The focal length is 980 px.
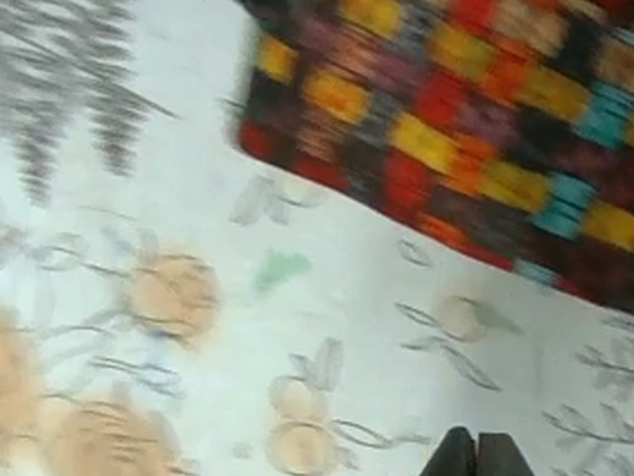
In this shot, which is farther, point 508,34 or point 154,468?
point 154,468

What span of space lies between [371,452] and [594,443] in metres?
0.04

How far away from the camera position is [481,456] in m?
0.13

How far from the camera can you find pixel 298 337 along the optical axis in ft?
0.61

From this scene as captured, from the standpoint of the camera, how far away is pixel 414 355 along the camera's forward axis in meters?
0.18

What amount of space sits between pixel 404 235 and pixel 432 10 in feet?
0.13

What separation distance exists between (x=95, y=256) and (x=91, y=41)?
0.04 m

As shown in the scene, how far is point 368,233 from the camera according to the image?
0.18 m

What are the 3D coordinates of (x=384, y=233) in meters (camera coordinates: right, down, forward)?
(0.013, -0.001, 0.177)

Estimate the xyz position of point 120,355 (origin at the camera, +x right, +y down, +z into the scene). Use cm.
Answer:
(-3.8, 2.4, 20.2)

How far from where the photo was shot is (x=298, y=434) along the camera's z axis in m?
0.19

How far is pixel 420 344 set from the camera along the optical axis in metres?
0.18

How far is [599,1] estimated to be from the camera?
0.499 feet

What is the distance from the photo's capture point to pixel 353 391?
0.18 meters

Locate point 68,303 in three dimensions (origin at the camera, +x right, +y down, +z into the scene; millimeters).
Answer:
(-48, 14, 205)

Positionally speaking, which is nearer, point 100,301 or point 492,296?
point 492,296

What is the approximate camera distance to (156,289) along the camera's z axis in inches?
7.74

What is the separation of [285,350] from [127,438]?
41 mm

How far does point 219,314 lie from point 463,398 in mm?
50

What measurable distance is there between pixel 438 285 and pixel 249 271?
0.04 metres
